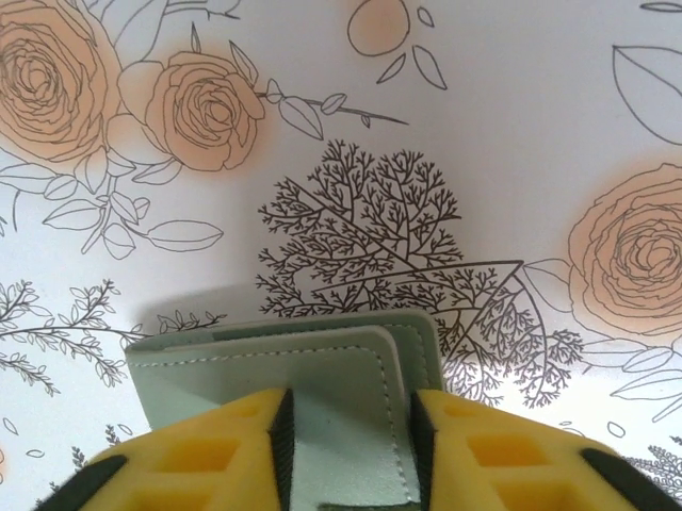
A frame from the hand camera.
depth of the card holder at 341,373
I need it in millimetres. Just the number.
88
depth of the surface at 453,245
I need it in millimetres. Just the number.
96
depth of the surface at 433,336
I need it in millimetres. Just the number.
99
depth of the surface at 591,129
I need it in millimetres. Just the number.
84
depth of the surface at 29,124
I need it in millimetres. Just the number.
102
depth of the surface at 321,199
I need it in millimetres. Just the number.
97
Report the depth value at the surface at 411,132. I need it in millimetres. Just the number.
89
